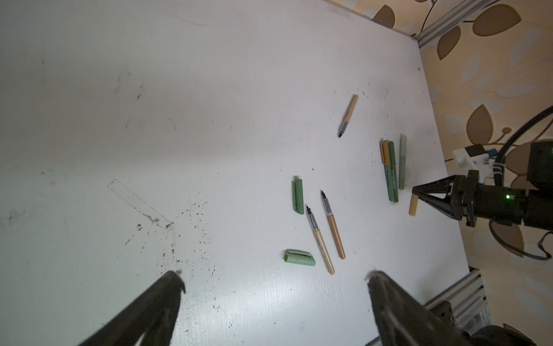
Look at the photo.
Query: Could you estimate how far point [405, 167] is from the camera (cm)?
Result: That's 50.7 centimetres.
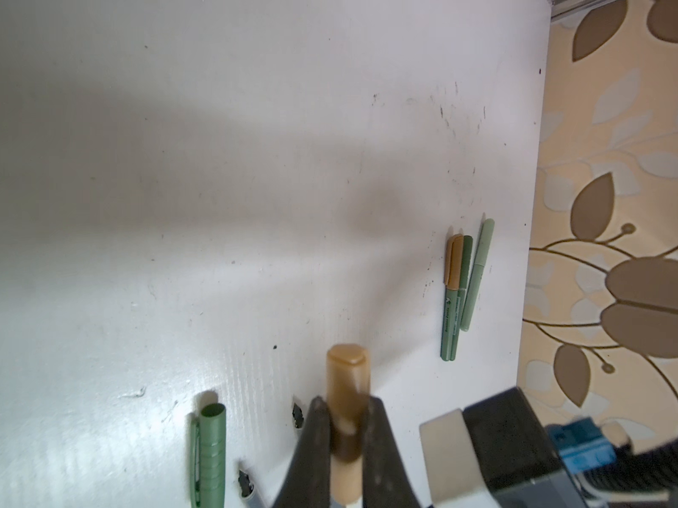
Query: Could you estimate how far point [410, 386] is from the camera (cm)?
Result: That's 29.4 centimetres.
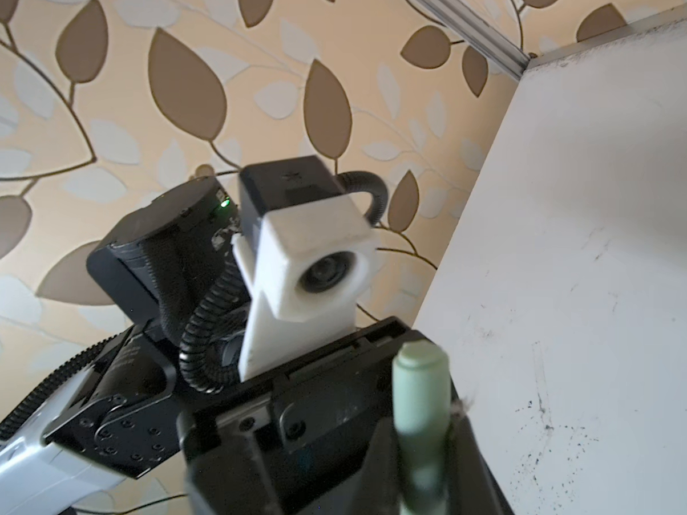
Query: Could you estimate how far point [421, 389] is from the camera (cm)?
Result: That's 8.0 centimetres.
